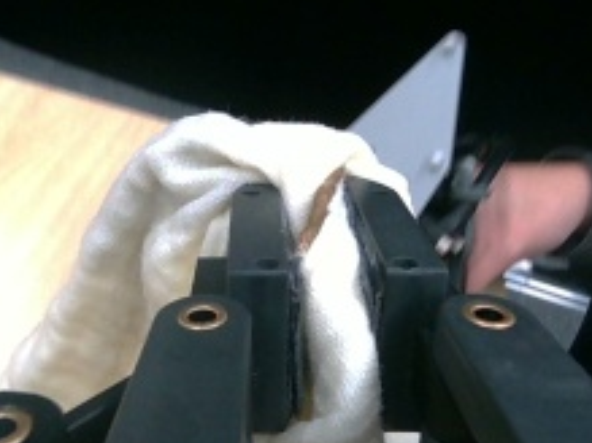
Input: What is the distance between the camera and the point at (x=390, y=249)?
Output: 8.6 cm
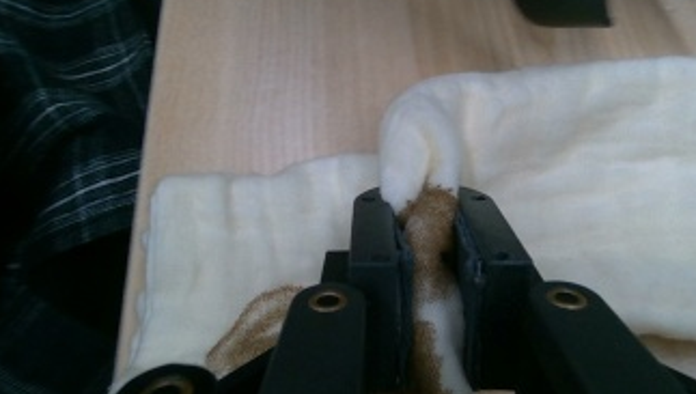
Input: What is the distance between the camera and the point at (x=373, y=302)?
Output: 6.8 cm
